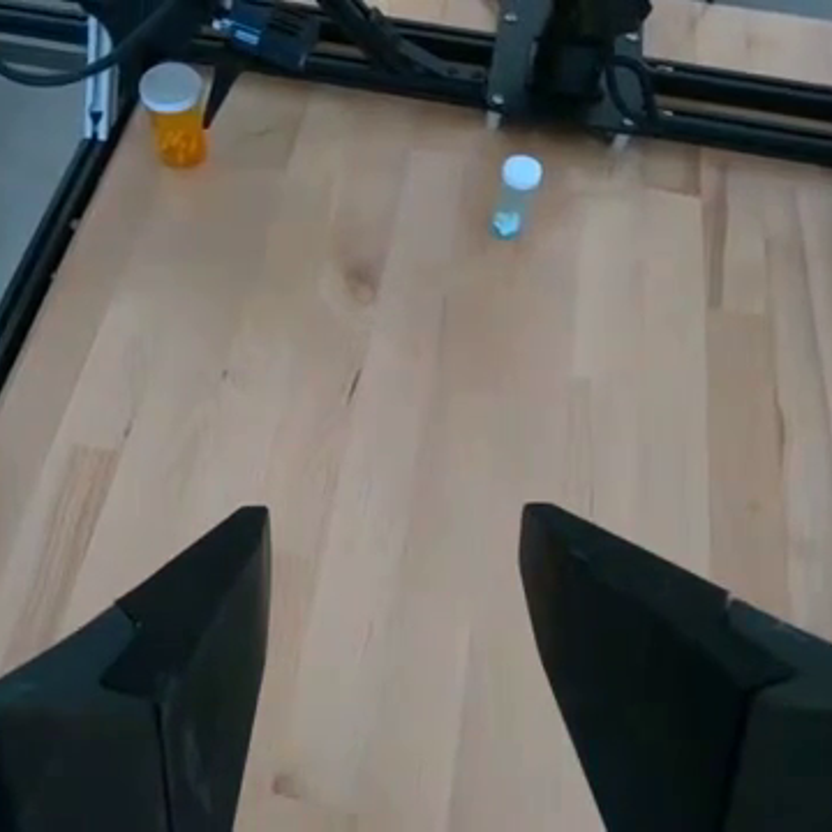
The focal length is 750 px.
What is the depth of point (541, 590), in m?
0.105
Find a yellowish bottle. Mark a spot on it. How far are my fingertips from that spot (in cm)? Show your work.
Where the fingertips would meet: pixel (411, 544), depth ≈ 10.9 cm
Yellowish bottle: pixel (172, 82), depth ≈ 55.2 cm
Ahead = object depth − fingertip depth = 55.2 − 10.9 = 44.3 cm
Right of the fingertips ≈ -13.3 cm
Down from the fingertips ≈ -26.6 cm
Distance = √(ahead² + right² + down²) = √(44.3² + (-13.3)² + (-26.6)²) = 53.4 cm
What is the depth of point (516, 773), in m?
0.404
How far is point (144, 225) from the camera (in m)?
0.573
